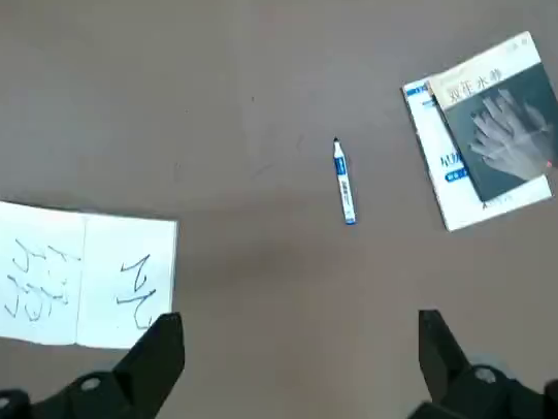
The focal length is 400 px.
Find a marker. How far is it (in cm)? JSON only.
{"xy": [343, 182], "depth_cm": 62.3}
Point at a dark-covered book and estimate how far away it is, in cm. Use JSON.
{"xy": [511, 130], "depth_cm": 60.1}
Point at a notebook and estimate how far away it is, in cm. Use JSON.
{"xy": [81, 275], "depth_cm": 61.7}
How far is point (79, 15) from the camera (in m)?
0.60
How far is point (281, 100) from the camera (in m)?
0.62
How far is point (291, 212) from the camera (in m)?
0.63
